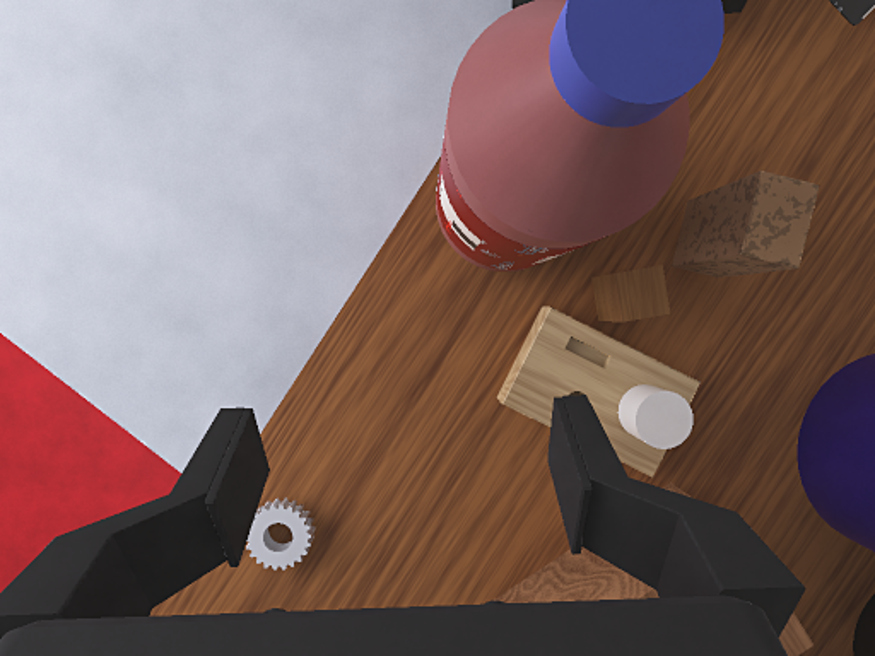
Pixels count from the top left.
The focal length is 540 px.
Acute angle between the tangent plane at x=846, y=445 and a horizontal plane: 90 degrees
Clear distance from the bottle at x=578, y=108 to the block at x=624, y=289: 2.3 cm
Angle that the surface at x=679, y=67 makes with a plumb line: 90 degrees
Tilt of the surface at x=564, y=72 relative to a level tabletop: 90 degrees
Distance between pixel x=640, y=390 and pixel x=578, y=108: 16.6 cm
